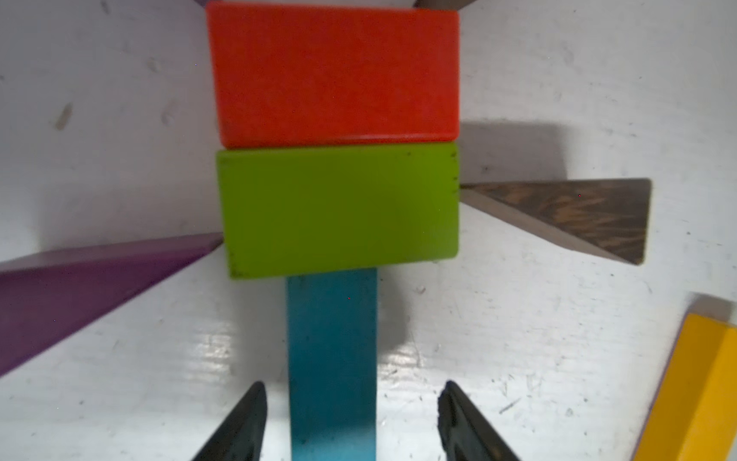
| the blue bar near <331, 371> distance to camera | 3.7 inches |
| the brown wedge near <575, 215> distance to camera | 3.5 inches |
| the green block near <338, 210> distance to camera | 2.8 inches |
